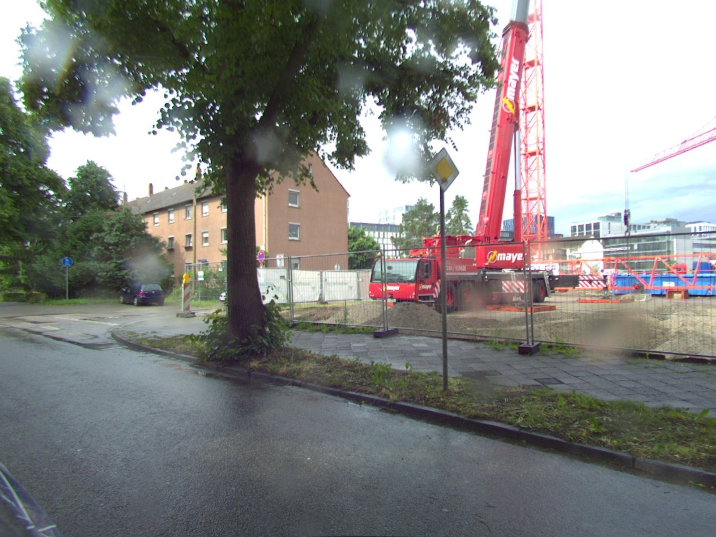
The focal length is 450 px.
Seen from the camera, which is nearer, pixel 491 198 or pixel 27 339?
pixel 27 339

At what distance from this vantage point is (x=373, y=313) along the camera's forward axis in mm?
18324

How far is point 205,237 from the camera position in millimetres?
42168

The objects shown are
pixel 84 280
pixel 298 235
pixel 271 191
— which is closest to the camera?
pixel 271 191

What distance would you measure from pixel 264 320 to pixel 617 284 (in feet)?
109

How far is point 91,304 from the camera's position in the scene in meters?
30.2

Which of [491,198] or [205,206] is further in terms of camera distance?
[205,206]

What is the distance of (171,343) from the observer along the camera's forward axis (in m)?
10.2

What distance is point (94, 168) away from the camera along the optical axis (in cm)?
4266

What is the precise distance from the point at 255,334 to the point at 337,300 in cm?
1949

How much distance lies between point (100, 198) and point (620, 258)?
44.5m

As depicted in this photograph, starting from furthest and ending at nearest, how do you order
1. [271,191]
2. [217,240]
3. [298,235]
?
[217,240] → [298,235] → [271,191]

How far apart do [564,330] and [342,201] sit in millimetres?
27862

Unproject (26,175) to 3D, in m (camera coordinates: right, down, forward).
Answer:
(-25.29, -6.91, 34.45)

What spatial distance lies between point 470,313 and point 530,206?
29736 millimetres

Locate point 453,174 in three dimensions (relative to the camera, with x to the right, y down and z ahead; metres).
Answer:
(1.24, -1.19, 5.80)

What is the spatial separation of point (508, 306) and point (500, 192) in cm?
694

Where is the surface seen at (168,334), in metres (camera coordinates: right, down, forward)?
(-5.03, 1.71, 11.90)

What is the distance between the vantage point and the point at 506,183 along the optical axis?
27.5 metres

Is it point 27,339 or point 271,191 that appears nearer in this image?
point 271,191

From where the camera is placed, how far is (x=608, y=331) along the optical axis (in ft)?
58.8

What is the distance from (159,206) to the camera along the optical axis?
158 ft

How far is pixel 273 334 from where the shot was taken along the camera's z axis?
8.57 m
